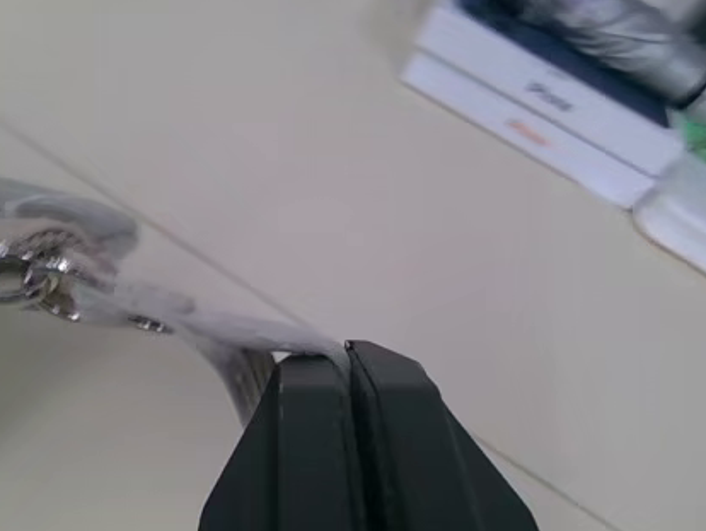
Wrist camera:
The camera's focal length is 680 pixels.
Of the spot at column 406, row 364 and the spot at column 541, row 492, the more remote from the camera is the spot at column 541, row 492.
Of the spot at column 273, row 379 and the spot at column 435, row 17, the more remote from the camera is the spot at column 435, row 17.
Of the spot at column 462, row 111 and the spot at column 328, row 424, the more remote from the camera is the spot at column 462, row 111.
